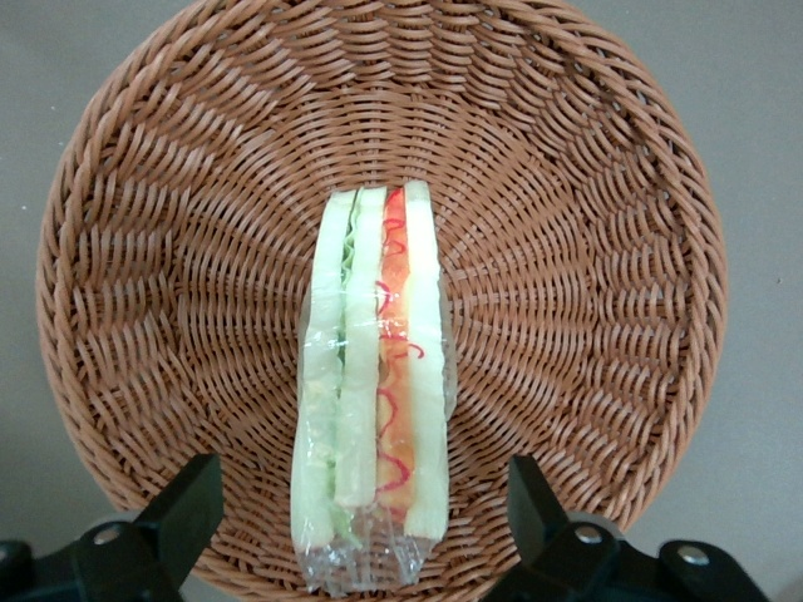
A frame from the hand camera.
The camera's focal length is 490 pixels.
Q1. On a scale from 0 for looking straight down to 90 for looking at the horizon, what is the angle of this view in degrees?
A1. Approx. 7 deg

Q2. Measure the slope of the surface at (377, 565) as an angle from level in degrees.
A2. Approx. 10 deg

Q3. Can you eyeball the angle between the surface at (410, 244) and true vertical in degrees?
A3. Approx. 48 deg

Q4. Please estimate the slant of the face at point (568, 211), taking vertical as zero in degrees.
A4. Approx. 83 deg

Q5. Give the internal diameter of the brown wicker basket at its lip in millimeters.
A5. Approx. 272 millimetres

